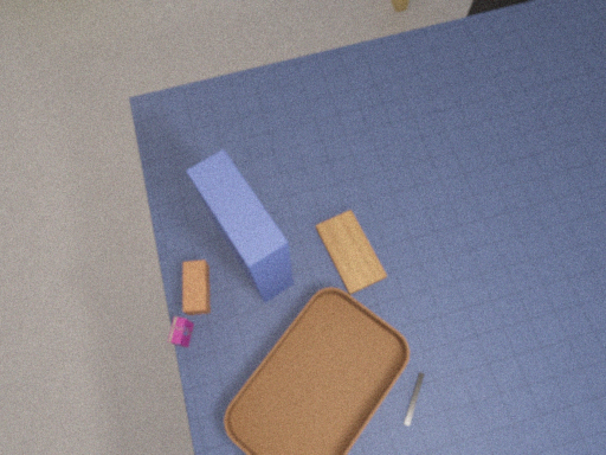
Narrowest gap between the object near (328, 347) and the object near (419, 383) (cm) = 2.8
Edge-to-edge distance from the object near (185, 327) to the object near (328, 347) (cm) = 11.8
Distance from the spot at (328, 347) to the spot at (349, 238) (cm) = 19.3
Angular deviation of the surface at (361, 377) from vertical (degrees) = 90
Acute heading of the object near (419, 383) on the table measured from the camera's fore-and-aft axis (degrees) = 24
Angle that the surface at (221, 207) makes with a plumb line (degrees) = 90
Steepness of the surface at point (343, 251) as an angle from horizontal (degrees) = 0
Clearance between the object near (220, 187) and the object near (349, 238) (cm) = 8.0
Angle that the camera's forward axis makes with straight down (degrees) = 20
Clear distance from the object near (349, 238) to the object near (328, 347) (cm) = 0.8
